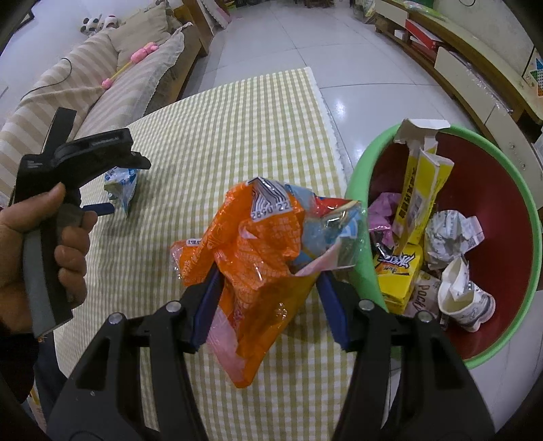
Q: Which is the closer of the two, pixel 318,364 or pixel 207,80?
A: That's pixel 318,364.
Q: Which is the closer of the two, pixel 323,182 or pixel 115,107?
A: That's pixel 323,182.
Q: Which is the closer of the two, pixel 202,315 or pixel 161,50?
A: That's pixel 202,315.
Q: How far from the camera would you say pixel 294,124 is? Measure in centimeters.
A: Somewhere near 21.8 cm.
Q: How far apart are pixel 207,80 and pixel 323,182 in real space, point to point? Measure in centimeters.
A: 141.2 cm
